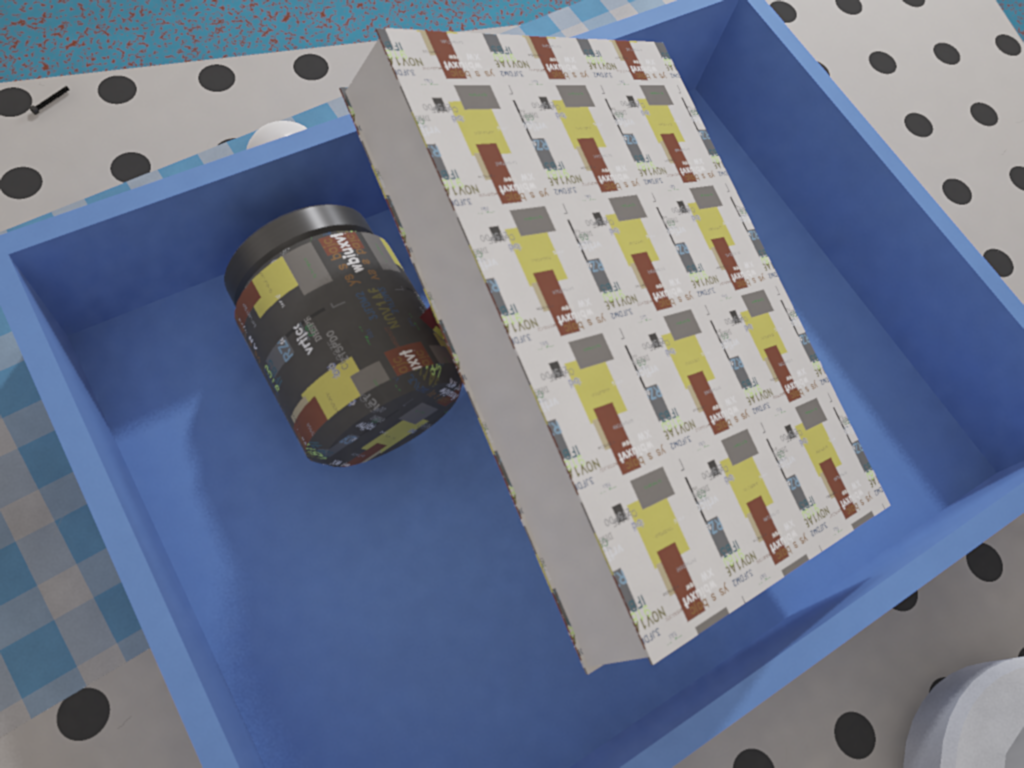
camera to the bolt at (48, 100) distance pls Roughly 44.6 centimetres.
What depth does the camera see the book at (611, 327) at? Roughly 30.0 centimetres.
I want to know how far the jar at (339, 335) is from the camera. Roughly 33.6 centimetres.
